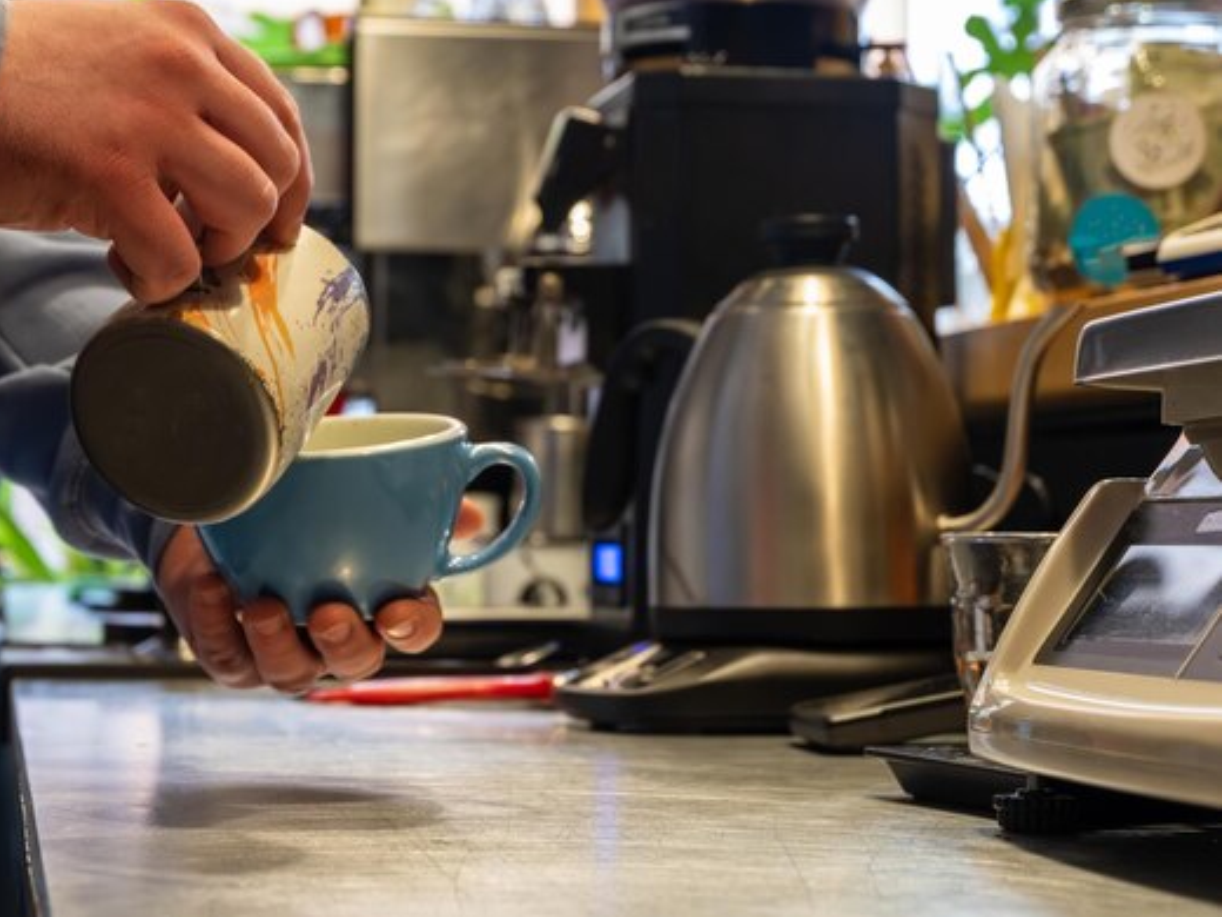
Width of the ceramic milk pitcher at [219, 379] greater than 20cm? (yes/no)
no
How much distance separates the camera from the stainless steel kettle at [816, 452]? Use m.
1.754m
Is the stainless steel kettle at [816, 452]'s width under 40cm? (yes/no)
yes
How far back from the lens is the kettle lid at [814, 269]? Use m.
1.804m
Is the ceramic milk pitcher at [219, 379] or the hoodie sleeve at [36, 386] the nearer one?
the ceramic milk pitcher
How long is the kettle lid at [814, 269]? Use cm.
8.7cm
